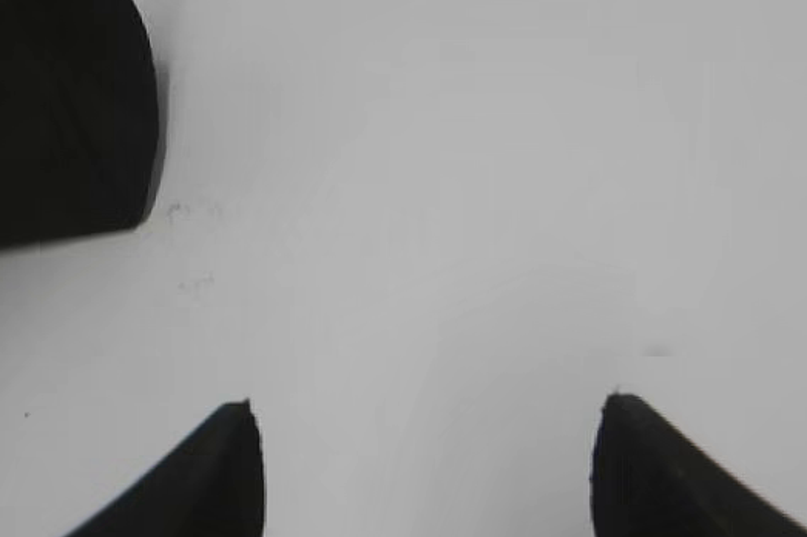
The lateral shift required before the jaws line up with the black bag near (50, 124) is 189 millimeters left.
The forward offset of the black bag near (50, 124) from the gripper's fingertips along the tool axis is 299 millimeters.
